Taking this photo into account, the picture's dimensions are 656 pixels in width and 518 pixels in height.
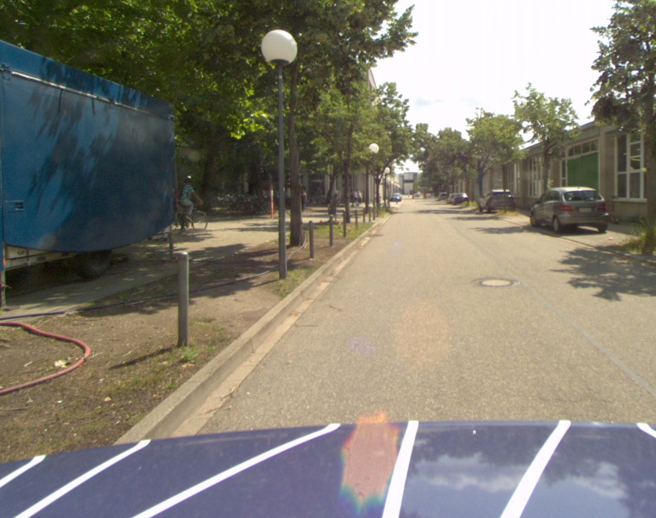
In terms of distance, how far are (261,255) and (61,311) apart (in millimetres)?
4973

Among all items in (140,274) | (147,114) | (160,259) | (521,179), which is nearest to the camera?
(147,114)

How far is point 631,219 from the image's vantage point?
54.7 ft

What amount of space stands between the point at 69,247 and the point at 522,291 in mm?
6521

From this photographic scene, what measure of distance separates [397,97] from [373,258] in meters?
28.9

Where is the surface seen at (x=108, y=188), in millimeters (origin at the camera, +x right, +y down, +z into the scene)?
(-3129, -1099, 7352)

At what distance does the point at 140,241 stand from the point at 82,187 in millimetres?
1556

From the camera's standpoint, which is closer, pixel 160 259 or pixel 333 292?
pixel 333 292

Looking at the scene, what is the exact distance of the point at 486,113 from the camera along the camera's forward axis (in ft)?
111

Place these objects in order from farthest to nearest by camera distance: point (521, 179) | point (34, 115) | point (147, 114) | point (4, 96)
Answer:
1. point (521, 179)
2. point (147, 114)
3. point (34, 115)
4. point (4, 96)

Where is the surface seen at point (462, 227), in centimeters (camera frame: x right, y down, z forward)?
(618, -138, 1938)

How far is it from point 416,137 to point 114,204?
3099cm

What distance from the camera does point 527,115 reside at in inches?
689

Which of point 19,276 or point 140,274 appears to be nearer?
point 19,276

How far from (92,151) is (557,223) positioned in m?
13.4

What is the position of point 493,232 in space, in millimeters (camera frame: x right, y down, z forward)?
(6741, -1026, 17054)

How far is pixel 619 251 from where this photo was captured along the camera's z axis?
10467 millimetres

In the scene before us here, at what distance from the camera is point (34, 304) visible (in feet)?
22.4

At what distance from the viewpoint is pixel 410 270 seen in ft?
31.0

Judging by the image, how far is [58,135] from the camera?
6335 millimetres

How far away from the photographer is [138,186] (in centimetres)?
803

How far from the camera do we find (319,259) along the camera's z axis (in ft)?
33.4

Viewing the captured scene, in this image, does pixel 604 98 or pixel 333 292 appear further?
pixel 604 98
